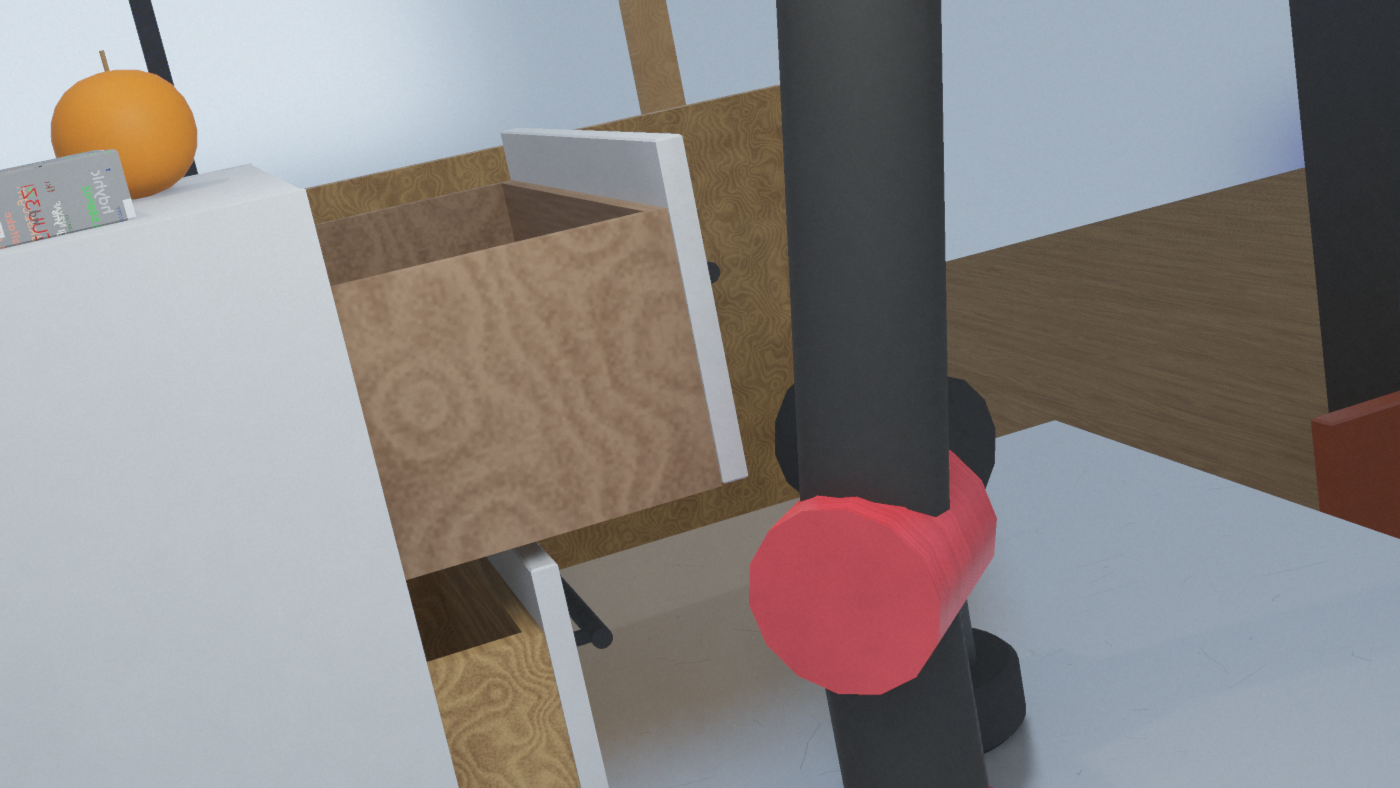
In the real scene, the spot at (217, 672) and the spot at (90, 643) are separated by 49 mm, point to point.
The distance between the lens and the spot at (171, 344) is 581 mm.
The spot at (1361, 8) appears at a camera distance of 2855 mm.
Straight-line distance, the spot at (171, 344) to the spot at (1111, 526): 652 mm.
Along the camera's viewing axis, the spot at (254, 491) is 600 mm out.
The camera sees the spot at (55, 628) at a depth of 584 mm.
